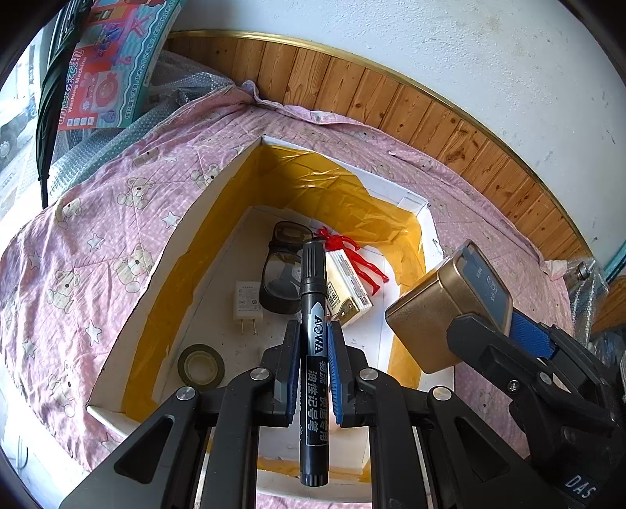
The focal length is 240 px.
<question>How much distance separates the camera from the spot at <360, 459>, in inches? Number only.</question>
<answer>7.4</answer>
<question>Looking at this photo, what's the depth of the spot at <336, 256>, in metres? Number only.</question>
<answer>0.263</answer>
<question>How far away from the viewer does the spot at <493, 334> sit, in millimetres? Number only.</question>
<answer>70</answer>
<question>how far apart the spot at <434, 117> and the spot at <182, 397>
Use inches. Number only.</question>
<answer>27.0</answer>
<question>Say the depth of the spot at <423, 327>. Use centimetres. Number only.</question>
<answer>10.9</answer>
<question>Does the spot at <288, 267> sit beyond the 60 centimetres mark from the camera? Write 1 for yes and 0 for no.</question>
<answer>0</answer>
